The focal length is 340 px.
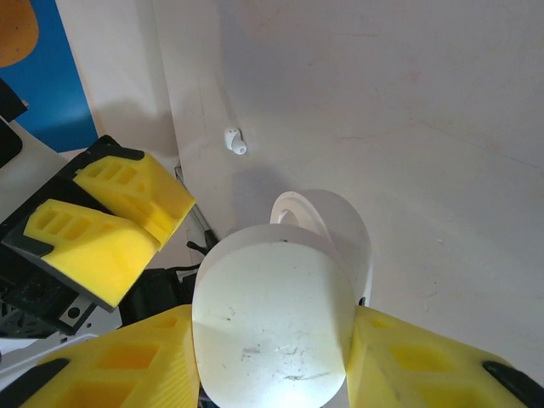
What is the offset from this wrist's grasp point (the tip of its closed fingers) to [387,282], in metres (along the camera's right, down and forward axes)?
(0.058, 0.006, 0.076)

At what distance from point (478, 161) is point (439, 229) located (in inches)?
1.30

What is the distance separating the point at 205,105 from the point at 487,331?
34.6 cm

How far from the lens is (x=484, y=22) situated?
9.7cm

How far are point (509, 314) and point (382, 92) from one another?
0.313 ft

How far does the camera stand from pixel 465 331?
133 mm

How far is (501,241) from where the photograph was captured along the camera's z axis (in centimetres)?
11.0

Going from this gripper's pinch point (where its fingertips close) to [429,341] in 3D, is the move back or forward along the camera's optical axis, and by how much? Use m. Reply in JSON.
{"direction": "back", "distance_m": 0.023}

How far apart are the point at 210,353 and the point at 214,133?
1.058 feet

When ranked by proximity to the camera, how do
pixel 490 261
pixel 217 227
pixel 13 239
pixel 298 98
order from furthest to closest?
pixel 217 227 > pixel 298 98 > pixel 13 239 > pixel 490 261

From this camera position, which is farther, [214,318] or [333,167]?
[333,167]

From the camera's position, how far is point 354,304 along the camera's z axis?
0.270 feet

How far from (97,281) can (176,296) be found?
0.323 m

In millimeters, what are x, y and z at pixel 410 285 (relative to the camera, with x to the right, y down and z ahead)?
(65, 38, 155)

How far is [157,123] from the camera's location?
0.633 meters

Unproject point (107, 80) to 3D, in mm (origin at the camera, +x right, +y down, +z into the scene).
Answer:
(-274, -208, 557)

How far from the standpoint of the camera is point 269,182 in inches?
10.71

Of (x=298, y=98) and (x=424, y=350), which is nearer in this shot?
(x=424, y=350)

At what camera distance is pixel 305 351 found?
82 millimetres

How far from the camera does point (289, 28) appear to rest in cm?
18.9

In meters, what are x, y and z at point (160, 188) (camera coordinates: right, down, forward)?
(-0.047, -0.007, 0.142)

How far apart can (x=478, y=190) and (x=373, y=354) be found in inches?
3.03

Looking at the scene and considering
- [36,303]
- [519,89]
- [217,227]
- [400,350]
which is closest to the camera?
[400,350]

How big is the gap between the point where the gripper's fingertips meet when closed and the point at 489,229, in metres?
0.079

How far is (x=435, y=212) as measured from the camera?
0.430ft

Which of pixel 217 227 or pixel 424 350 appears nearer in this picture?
pixel 424 350

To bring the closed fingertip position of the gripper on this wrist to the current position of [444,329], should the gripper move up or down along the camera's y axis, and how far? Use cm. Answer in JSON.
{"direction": "down", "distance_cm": 2.0}
